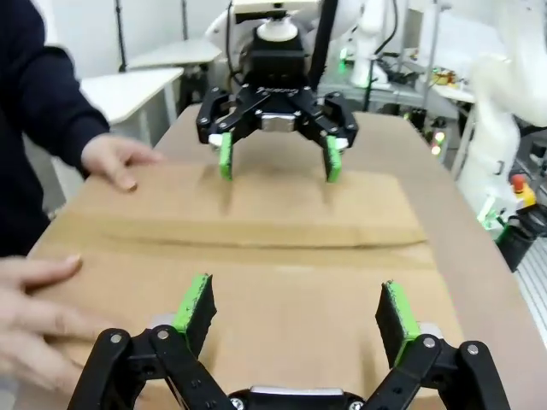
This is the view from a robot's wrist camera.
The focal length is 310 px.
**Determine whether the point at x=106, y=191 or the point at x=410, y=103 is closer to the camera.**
point at x=106, y=191

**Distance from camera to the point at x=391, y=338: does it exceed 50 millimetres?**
Yep

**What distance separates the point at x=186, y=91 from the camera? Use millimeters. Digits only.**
2618

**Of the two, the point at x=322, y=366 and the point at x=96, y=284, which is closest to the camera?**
point at x=322, y=366

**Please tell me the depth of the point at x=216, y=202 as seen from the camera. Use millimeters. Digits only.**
282

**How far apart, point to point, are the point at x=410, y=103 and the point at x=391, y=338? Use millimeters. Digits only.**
1652

